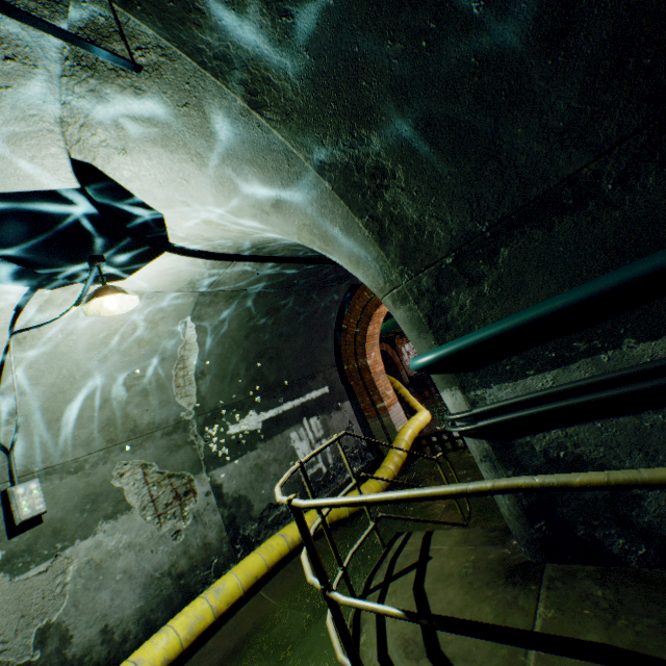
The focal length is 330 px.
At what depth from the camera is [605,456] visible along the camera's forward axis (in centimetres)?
203

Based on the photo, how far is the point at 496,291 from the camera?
2221mm

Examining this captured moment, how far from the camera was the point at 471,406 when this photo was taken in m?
2.51

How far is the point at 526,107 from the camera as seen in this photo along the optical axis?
1752mm

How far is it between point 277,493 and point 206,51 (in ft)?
8.83

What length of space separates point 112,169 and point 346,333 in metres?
6.95

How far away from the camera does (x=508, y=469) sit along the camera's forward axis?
95.3 inches

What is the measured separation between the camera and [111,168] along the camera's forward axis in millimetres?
2420

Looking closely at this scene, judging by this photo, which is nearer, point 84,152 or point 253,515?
point 84,152

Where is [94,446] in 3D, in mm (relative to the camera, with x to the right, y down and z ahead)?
(-3233, 1543, 4508)

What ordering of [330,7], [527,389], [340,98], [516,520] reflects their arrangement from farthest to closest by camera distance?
[516,520] → [527,389] → [340,98] → [330,7]

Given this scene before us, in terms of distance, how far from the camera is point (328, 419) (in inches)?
318

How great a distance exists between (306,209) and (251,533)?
556cm

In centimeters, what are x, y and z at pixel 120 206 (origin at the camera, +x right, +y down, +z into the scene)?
(-180, -107, 281)

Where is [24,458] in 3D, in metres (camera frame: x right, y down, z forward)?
(-3.55, 1.44, 3.83)

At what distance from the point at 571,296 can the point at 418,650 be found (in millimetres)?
2379

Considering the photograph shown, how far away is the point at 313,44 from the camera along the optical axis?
71.2 inches

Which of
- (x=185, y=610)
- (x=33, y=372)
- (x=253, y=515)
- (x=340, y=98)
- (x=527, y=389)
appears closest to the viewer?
(x=340, y=98)

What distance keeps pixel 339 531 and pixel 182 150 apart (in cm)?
647

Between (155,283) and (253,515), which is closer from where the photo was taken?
(155,283)

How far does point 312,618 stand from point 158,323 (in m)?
4.56

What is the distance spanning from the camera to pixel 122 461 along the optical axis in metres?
4.75
